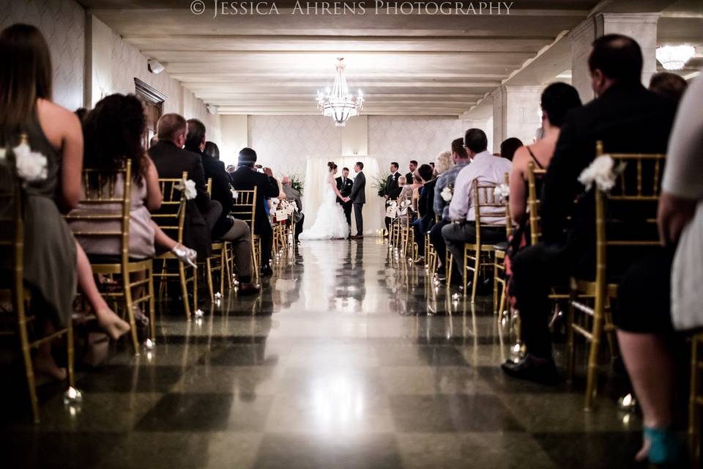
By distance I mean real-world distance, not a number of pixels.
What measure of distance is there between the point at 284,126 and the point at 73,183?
576 inches

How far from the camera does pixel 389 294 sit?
17.9 ft

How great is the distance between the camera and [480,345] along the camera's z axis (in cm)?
346

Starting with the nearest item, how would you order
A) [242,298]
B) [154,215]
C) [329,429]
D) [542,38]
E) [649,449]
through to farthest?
[649,449] → [329,429] → [154,215] → [242,298] → [542,38]

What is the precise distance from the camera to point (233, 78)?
1202 cm

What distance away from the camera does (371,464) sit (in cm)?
181

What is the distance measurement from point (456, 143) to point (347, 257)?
366 cm

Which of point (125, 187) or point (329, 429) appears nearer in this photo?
point (329, 429)

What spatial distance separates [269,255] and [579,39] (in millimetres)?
4811

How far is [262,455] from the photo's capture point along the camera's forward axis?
188 cm

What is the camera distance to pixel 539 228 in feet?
9.98

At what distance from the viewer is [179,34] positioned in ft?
29.2

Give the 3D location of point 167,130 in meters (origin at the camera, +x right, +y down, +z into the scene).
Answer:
(-1.25, -0.70, 4.46)

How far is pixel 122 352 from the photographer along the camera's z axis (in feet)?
10.8

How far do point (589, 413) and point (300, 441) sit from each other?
102cm

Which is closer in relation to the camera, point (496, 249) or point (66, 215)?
point (66, 215)

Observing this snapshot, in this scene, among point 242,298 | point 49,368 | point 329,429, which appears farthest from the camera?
point 242,298

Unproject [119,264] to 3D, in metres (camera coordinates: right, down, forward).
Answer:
(-1.13, 0.15, 3.21)

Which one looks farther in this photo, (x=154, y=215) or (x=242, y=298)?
(x=242, y=298)

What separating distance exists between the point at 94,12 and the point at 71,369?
6555 mm

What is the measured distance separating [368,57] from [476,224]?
235 inches

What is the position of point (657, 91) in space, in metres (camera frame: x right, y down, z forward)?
(1.30, -0.60, 2.79)

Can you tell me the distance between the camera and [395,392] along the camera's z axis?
8.41 ft
